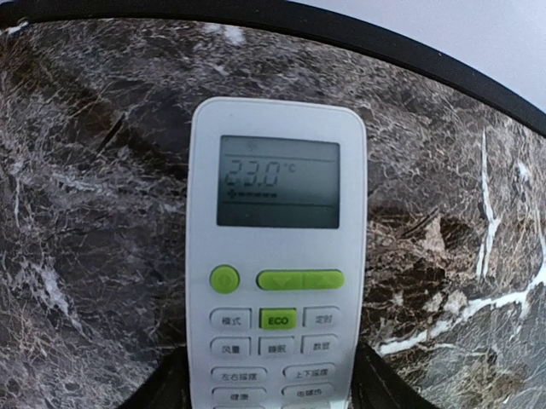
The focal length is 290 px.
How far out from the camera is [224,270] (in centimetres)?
8.1

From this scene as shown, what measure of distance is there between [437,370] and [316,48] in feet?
0.508

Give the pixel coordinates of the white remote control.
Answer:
[275,256]

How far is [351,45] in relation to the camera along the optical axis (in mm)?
108

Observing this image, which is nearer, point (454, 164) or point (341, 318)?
point (341, 318)

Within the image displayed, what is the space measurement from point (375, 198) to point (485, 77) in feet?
0.340

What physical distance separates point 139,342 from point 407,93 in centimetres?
14.7

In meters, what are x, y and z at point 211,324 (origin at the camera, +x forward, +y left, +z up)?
(0.080, 0.016, -0.035)

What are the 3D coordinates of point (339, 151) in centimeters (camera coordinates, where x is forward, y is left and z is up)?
(8.7, -2.2, 1.7)

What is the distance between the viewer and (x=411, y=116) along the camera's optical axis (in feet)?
0.358

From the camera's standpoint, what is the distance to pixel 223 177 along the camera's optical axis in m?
0.083

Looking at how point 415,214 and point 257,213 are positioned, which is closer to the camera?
point 257,213

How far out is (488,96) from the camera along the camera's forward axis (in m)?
0.117

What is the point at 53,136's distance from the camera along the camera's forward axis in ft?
0.302

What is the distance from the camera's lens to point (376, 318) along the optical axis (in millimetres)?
104

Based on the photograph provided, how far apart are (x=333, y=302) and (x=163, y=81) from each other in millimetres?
97

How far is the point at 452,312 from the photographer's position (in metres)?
0.109

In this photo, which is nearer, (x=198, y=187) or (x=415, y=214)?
(x=198, y=187)
